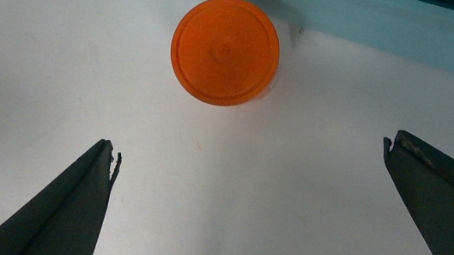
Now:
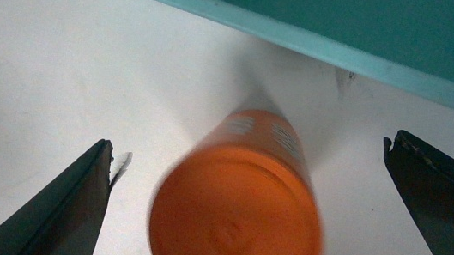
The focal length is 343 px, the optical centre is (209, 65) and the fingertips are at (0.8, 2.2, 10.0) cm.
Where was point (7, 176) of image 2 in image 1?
[34, 128]
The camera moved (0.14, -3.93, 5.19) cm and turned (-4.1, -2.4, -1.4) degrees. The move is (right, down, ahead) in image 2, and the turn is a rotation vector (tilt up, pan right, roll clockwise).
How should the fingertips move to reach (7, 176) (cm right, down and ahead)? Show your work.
Match in image 1: (34, 128)
Lens distortion: small
Without the rotation = (34, 128) rotated by (4.1, 2.4, 1.4) degrees = (52, 98)
Parallax in y = 98 - 176 = -78 px
Pixels from centre = 98 - 65 = 33 px
Depth = (focal length · move down - pixels from centre · move ahead) / parallax = (343 · (-3.93) - 33 · 5.19) / (-78) = (-1347.99 - 171.27) / (-78) = -1519.26 / (-78) = 19.5 cm
Right of the camera = (x - centre x) · depth / focal length = (7 - 209) · 19.5 / 343 = -11.5 cm
Down from the camera = (y - centre y) · depth / focal length = (176 - 65) · 19.5 / 343 = 6.3 cm
Offset = (right, down, depth) - fingertips = (-11.5, 6.3, 19.5) - (0.8, 2.2, 10.0) = (-12.3, 4.1, 9.5) cm
Between the fingers? no
